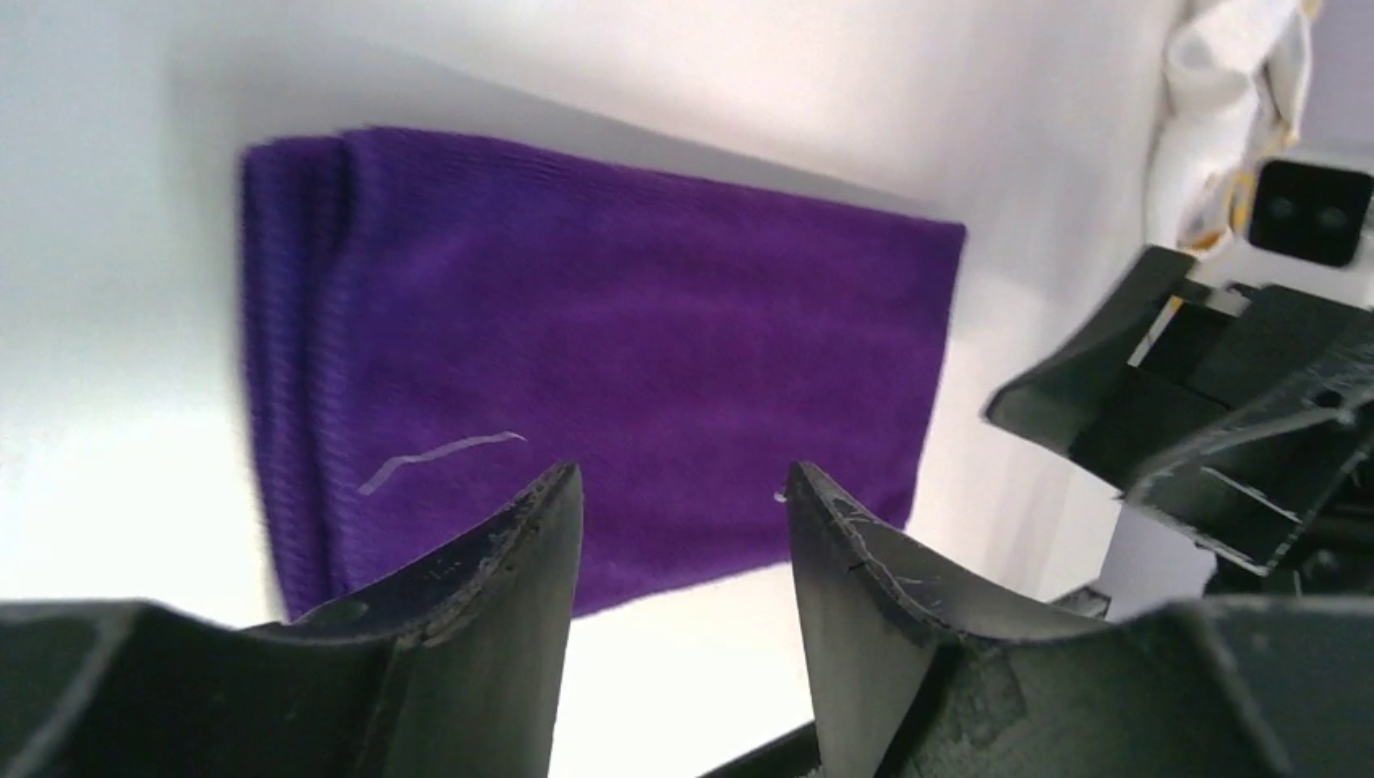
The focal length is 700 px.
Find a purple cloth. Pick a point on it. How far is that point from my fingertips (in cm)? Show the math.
Where the fingertips would meet: at (683, 474), depth: about 14.9 cm
Purple cloth: at (679, 324), depth: about 23.1 cm
Forward = object depth - fingertip depth = 23.1 - 14.9 = 8.2 cm
Right of the fingertips: about -0.2 cm
Down from the fingertips: about -4.0 cm
Straight-line distance = sqrt(forward^2 + right^2 + down^2) = sqrt(8.2^2 + (-0.2)^2 + (-4.0)^2) = 9.1 cm
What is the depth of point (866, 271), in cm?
29.3
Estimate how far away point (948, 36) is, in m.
0.300
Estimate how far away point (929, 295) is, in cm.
33.3
